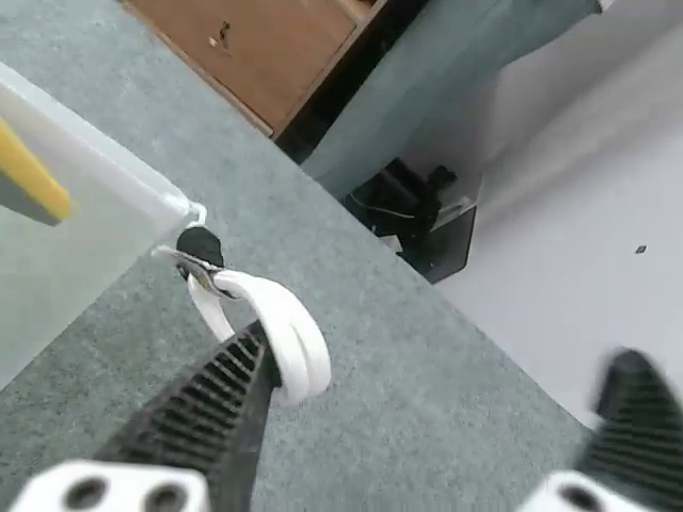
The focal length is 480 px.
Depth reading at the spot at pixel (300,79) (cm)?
135.6
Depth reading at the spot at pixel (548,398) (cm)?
59.8
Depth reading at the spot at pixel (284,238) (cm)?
48.0
